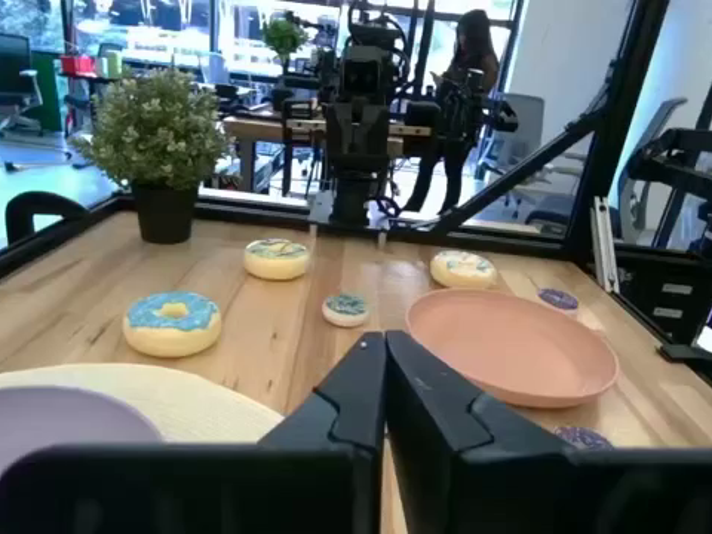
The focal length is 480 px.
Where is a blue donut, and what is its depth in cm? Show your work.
Position in the image: (147, 318)
Endpoints: (129, 310), (217, 310)
Apparent size = 217 - 129 = 88 px
Real size ≈ 7.2 cm
Depth = focal length × real size / apparent size = 480 × 7.2 / 88 = 39.3 cm
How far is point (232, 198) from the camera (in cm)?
80.6
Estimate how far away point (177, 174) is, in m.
0.567
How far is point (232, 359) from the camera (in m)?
0.408
